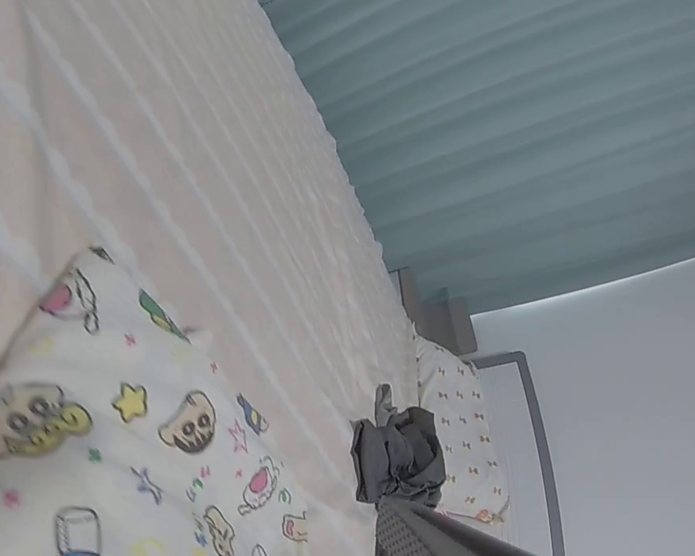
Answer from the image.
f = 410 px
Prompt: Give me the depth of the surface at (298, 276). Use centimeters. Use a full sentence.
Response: The image puts the surface at (298, 276) at a depth of 62.7 cm.

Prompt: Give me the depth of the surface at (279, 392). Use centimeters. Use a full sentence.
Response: The z-distance from the camera to the surface at (279, 392) is 46.5 cm.

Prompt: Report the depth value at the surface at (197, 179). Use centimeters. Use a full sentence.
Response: By my estimate, the surface at (197, 179) is 41.2 cm from the camera.

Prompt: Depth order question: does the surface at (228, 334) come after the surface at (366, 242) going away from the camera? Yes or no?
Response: No

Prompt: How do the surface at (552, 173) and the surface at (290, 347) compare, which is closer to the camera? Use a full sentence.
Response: Of the surface at (552, 173) and the surface at (290, 347), nearest the camera position is the surface at (290, 347).

